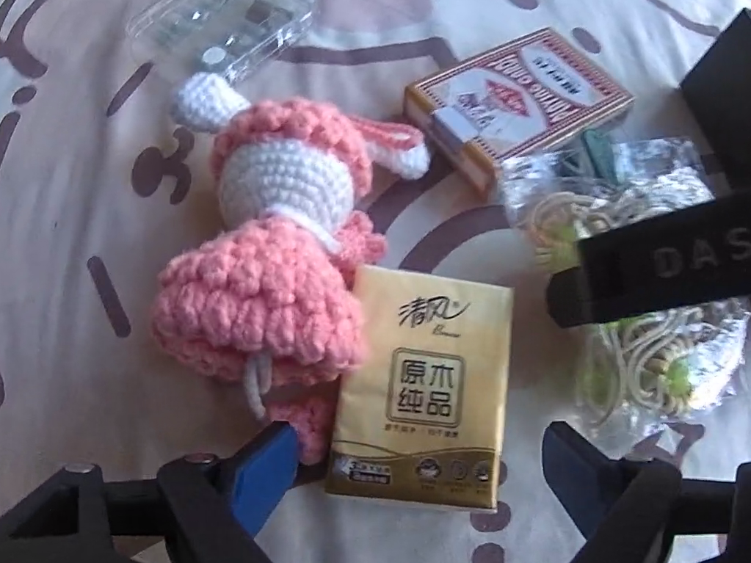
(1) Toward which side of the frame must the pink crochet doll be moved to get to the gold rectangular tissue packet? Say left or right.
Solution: Right
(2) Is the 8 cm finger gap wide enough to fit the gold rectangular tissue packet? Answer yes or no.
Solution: Yes
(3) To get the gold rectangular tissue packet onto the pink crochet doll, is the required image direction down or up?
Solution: Up
